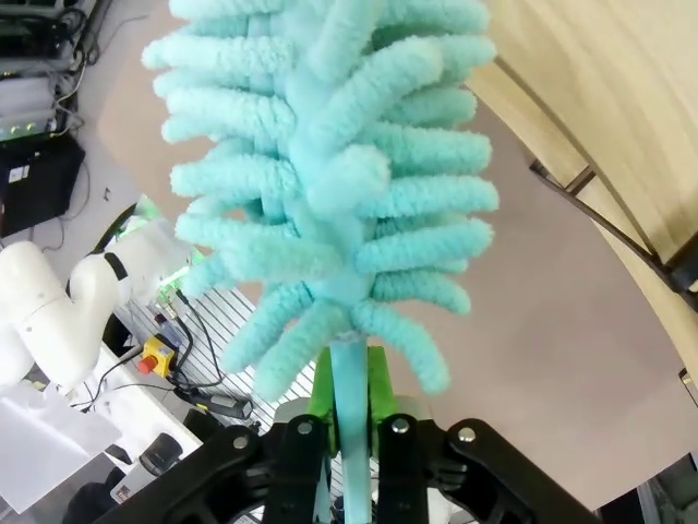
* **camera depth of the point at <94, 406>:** 94.6 cm
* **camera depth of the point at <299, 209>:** 9.1 cm
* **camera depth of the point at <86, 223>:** 195.8 cm
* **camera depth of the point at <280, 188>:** 8.9 cm
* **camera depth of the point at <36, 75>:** 143.4 cm
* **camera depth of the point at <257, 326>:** 10.2 cm
